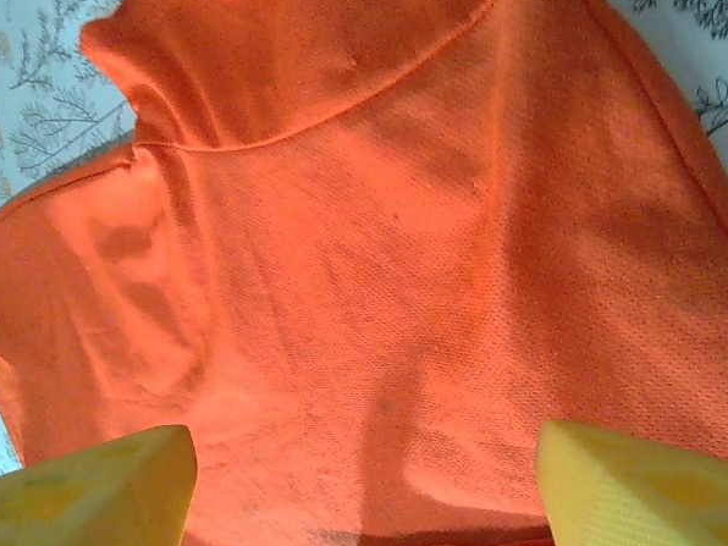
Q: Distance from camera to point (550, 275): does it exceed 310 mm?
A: No
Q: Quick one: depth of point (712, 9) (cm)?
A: 10.0
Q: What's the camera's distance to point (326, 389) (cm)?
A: 19.6
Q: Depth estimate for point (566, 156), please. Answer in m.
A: 0.123
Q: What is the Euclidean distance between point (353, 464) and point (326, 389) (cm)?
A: 3.3
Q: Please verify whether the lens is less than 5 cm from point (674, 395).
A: No
